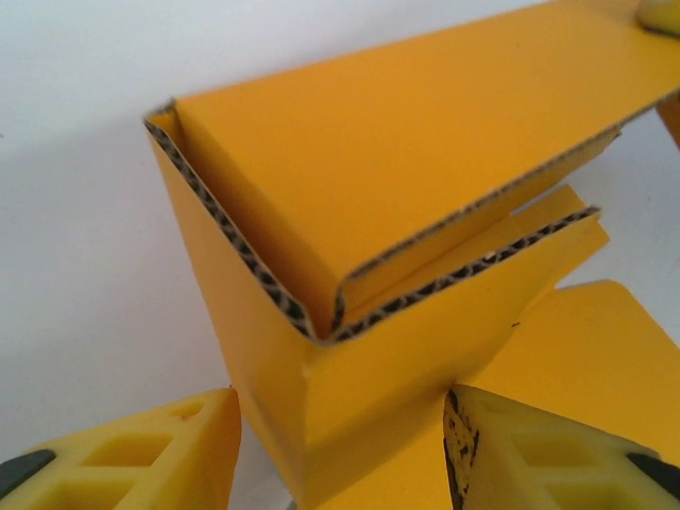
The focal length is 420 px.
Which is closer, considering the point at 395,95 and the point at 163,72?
the point at 395,95

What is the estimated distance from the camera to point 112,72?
16.6 centimetres

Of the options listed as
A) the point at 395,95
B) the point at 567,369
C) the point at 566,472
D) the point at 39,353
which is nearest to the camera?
the point at 566,472

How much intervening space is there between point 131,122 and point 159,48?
41mm

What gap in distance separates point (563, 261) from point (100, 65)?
222 mm

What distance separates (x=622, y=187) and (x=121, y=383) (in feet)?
0.865

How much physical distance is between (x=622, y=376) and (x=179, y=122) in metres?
0.196

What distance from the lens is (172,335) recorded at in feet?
0.446

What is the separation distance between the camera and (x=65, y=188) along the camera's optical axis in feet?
0.471

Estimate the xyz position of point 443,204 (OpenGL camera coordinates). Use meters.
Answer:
(0.016, 0.008, -0.063)

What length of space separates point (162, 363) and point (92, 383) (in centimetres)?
2.0

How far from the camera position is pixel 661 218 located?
234 mm

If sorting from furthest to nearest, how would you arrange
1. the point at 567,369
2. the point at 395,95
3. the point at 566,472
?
the point at 567,369
the point at 395,95
the point at 566,472

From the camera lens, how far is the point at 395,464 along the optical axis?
5.22 inches

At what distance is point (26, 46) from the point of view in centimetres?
15.9

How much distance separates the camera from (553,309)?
18.5 cm

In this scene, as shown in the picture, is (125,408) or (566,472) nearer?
(566,472)

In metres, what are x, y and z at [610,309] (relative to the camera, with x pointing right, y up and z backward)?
(0.129, -0.026, -0.194)

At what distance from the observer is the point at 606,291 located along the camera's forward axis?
7.81 inches

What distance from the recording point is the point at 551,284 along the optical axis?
0.626ft

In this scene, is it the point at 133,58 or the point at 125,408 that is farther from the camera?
the point at 133,58

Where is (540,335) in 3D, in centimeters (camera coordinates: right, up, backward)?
(8.7, -3.4, -17.7)
